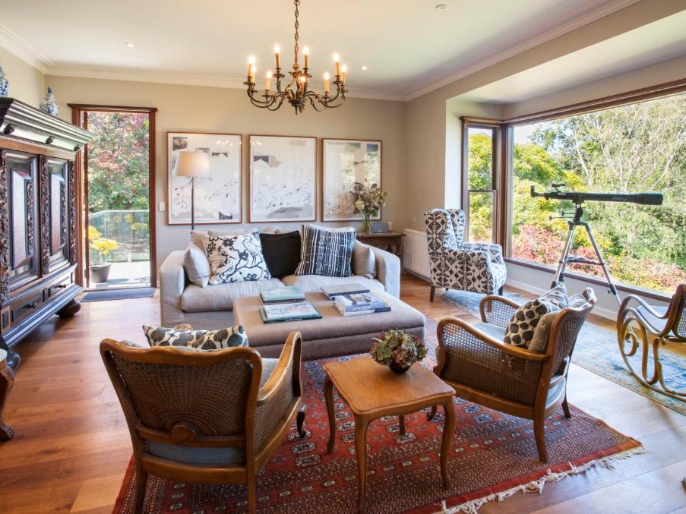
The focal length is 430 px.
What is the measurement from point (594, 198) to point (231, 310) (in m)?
3.55

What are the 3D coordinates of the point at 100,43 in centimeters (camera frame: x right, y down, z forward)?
(-243, -214, 434)

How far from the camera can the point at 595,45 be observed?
3.52 metres

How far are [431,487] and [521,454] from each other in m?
0.54

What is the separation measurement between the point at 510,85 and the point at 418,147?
1.68 meters

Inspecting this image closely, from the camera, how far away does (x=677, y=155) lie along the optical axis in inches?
154

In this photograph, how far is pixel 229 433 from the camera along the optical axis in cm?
154

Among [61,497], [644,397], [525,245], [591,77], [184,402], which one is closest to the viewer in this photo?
[184,402]

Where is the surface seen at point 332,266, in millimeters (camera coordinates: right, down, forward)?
(-102, 95, 4137)

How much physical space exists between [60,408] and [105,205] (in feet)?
12.1

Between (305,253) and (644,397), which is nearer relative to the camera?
(644,397)

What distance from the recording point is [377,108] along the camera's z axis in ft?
21.1

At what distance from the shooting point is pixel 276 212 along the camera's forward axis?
602 cm

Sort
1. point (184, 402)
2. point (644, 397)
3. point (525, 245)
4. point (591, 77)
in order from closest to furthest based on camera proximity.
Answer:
point (184, 402), point (644, 397), point (591, 77), point (525, 245)

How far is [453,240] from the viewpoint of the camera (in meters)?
5.07

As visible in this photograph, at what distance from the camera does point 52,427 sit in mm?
2340

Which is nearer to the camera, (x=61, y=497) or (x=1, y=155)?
(x=61, y=497)

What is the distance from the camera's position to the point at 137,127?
18.2 ft

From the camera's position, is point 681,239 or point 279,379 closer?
point 279,379

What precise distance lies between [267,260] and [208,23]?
217 centimetres

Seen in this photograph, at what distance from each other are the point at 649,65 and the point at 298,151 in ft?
13.2

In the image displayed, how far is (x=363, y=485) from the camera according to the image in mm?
1700

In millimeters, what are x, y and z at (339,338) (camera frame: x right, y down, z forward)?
(-24, 511, 2723)
